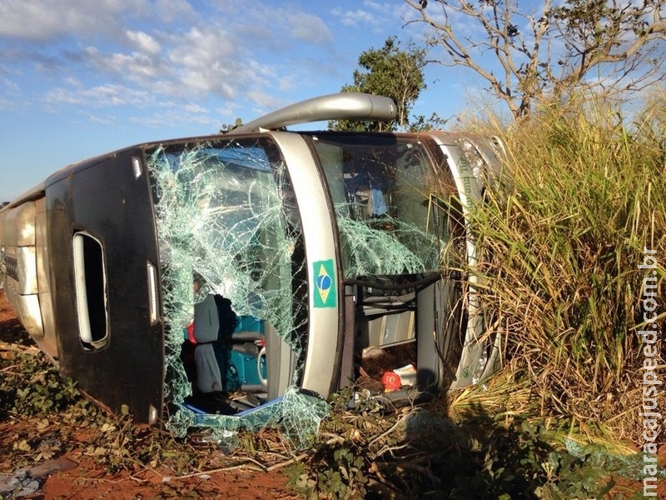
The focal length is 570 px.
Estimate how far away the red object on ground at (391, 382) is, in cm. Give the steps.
Endpoints: (380, 381), (401, 381)
Physical span ≈ 13.6 cm
Span in pixels = 401 − 380 = 21 px
Distance from the camera = focal length × physical span / span in pixels = 570 × 13.6 / 21 = 369.1 cm
